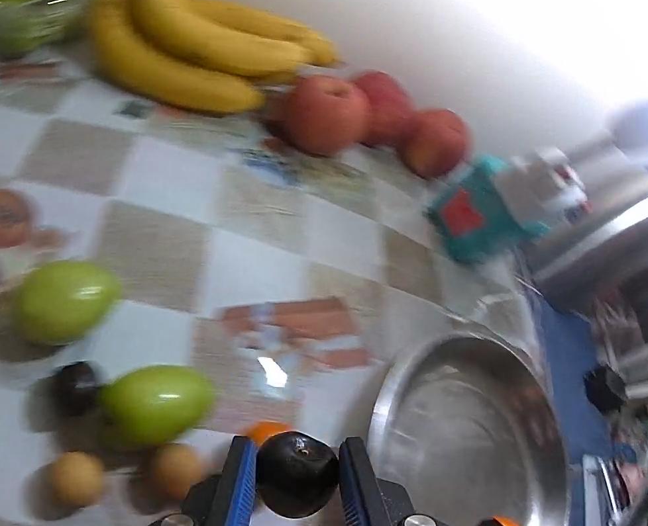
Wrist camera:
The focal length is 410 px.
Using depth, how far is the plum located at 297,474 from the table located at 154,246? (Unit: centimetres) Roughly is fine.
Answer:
16 centimetres
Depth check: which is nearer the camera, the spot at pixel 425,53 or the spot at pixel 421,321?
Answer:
the spot at pixel 421,321
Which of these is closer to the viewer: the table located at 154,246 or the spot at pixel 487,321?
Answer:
the table located at 154,246
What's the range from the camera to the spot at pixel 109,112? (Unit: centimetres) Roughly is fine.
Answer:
26 centimetres
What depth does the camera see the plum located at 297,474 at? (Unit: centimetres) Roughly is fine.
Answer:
11 centimetres
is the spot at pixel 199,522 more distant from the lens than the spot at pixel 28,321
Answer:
nope
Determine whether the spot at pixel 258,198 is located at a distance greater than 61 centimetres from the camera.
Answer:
nope
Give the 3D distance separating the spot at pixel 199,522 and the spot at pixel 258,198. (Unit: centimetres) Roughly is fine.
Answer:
24 centimetres
